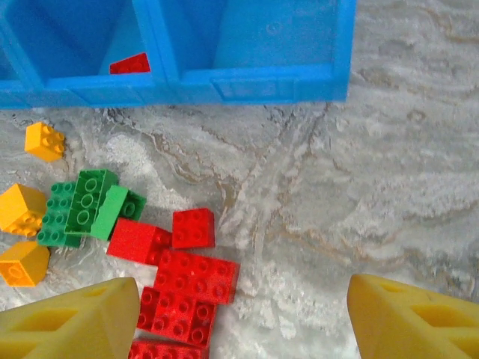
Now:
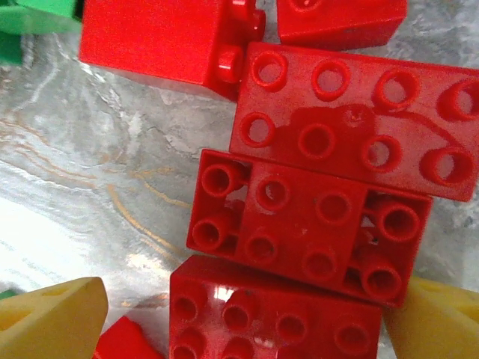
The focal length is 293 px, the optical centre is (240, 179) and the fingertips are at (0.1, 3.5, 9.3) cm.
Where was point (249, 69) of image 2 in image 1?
[161, 258]
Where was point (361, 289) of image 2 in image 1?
[192, 340]
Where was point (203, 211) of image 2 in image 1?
[141, 310]
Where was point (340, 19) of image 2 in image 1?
[190, 243]
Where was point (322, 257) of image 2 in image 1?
[179, 328]
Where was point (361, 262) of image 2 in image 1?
[193, 329]
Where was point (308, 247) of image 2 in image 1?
[174, 323]
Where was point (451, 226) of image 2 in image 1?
[238, 318]
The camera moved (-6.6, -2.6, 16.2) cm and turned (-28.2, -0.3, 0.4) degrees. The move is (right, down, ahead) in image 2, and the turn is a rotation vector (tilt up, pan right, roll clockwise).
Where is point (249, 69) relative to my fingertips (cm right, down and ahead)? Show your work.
Match in image 1: (161, 258)
Lens distortion: small
With the camera's turn undone = (161, 258) rotated by (28.2, 0.3, -0.4) degrees = (163, 111)
Parallax in x = 163 − 249 = -86 px
Pixels from centre = 163 − 240 = -77 px
Depth = (focal length × move right − pixels from centre × move ahead) ÷ parallax = (293 × (-6.6) − (-77) × 16.2) ÷ (-86) = (-1933.8 − (-1247.4)) ÷ (-86) = -686.4 ÷ (-86) = 8.0 cm
Right of the camera = (x − centre x) × depth ÷ focal length = (249 − 240) × 8.0 ÷ 293 = 0.2 cm
Down from the camera = (y − centre y) × depth ÷ focal length = (69 − 179) × 8.0 ÷ 293 = -3.0 cm
Offset = (right, down, depth) − fingertips = (0.2, -3.0, 8.0) − (0.1, 3.5, 9.3) = (0.1, -6.5, -1.3) cm
Between the fingers? no
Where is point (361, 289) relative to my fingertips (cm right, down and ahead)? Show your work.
Match in image 1: (192, 340)
Lens distortion: small
With the camera's turn undone = (192, 340) rotated by (28.2, 0.3, -0.4) degrees = (200, 182)
Parallax in x = 200 − 361 = -161 px
Pixels from centre = 200 − 240 = -40 px
Depth = (focal length × move right − pixels from centre × move ahead) ÷ parallax = (293 × (-6.6) − (-40) × 16.2) ÷ (-161) = (-1933.8 − (-648)) ÷ (-161) = -1285.8 ÷ (-161) = 8.0 cm
Right of the camera = (x − centre x) × depth ÷ focal length = (361 − 240) × 8.0 ÷ 293 = 3.3 cm
Down from the camera = (y − centre y) × depth ÷ focal length = (289 − 179) × 8.0 ÷ 293 = 3.0 cm
Offset = (right, down, depth) − fingertips = (3.3, 3.0, 8.0) − (0.1, 3.5, 9.3) = (3.2, -0.5, -1.3) cm
Between the fingers? maybe
